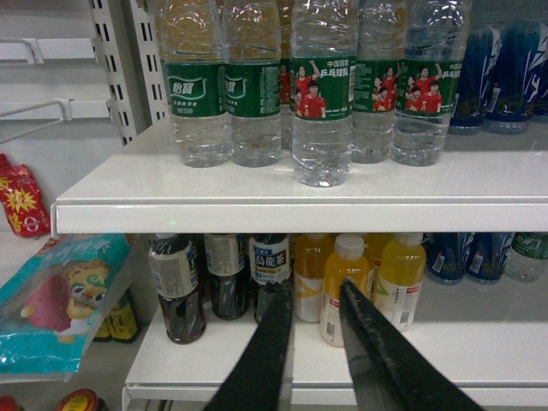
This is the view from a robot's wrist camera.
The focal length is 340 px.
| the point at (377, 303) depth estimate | 0.563 metres |
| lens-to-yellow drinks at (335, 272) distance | 0.490 metres |
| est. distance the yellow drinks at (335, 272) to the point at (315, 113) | 0.248 metres |
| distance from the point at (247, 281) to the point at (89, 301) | 0.245 metres |
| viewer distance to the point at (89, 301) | 0.517 metres |
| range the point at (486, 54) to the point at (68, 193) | 0.570 metres |
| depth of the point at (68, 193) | 0.363 metres |
